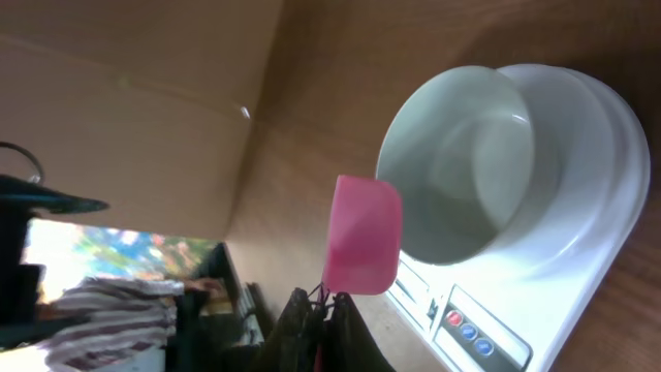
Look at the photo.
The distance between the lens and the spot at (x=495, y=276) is 220 mm.
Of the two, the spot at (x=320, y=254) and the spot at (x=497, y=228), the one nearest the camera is the spot at (x=497, y=228).
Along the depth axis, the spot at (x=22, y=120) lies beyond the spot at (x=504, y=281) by 539 mm.
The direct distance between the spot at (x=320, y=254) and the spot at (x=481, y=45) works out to 327 mm.
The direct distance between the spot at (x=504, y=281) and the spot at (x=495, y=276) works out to 6 mm.
